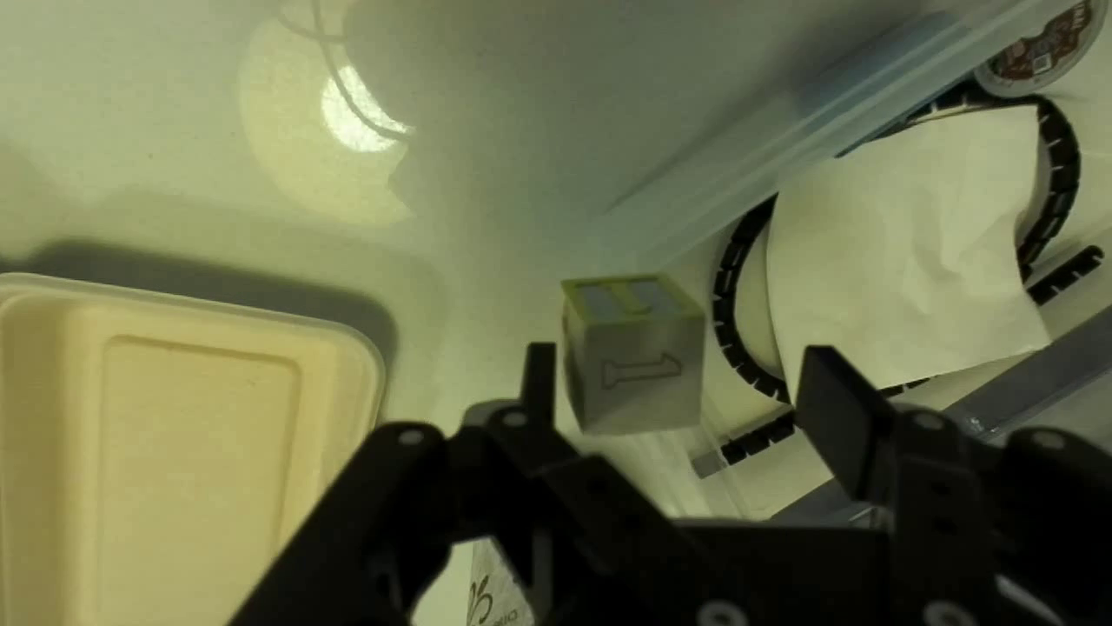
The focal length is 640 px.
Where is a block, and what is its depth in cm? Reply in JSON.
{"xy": [635, 327], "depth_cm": 14.4}
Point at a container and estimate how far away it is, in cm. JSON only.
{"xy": [191, 405], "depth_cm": 28.0}
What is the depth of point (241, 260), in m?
0.263
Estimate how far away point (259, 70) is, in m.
0.237
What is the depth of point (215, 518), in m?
0.304
